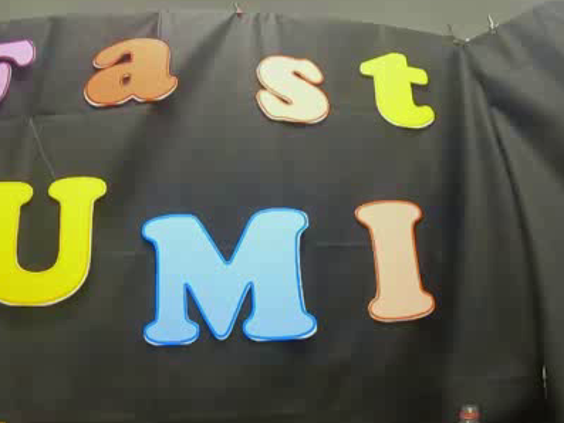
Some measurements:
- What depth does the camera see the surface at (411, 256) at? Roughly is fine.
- about 98 cm
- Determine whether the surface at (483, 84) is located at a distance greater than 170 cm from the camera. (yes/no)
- no
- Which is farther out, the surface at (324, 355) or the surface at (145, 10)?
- the surface at (145, 10)
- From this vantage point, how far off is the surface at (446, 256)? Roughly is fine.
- about 100 cm
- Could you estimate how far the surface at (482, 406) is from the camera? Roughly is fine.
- about 85 cm
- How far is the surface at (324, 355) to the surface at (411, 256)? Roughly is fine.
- about 32 cm
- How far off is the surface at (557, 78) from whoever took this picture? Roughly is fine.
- about 91 cm
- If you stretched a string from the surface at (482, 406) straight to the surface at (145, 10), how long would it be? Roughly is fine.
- about 142 cm
